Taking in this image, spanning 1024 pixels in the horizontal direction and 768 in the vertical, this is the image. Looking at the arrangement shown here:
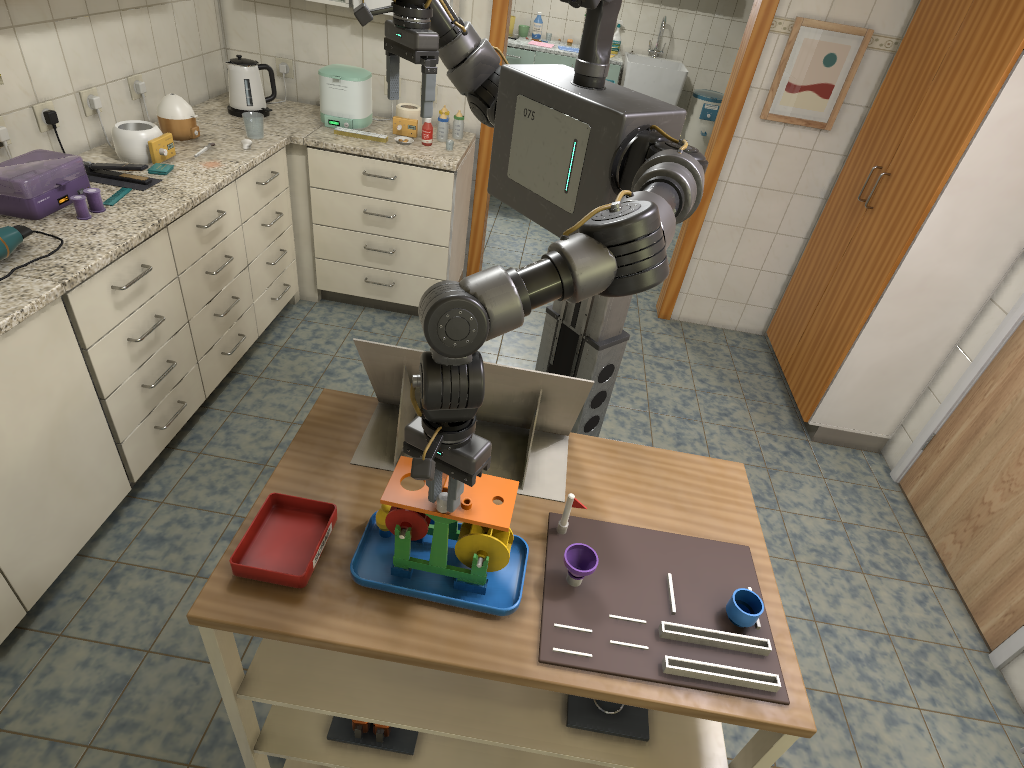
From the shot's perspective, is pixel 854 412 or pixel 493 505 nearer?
pixel 493 505

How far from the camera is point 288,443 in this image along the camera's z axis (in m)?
2.340

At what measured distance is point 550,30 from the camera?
230.20 inches

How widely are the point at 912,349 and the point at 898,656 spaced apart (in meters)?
1.206

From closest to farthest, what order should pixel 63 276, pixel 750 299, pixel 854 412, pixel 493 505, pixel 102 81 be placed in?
pixel 493 505
pixel 63 276
pixel 102 81
pixel 854 412
pixel 750 299

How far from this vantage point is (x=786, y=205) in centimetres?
306.6

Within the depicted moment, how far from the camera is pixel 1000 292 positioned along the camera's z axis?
7.379 feet

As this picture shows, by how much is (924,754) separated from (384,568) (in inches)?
68.71

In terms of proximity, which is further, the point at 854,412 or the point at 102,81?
the point at 854,412

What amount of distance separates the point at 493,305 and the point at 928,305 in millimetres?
2349

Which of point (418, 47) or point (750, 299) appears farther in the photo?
point (750, 299)

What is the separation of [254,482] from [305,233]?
133.3 centimetres

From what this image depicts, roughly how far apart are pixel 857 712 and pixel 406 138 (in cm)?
278.7

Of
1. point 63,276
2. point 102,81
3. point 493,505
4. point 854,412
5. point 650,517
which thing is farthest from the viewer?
point 854,412

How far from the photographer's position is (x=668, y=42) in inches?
228.06

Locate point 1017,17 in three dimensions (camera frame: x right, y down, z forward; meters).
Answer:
(1.561, -1.131, 1.853)

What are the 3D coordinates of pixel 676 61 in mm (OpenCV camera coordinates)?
(1594, -3125, 5816)

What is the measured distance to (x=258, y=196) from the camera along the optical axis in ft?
8.059

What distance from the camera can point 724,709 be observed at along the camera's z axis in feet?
2.882

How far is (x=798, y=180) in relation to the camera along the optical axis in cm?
298.8

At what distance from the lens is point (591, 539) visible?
1083 mm

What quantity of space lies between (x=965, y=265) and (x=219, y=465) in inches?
112.48

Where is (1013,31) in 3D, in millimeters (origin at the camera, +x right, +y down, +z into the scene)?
(1554, -1092, 1859)
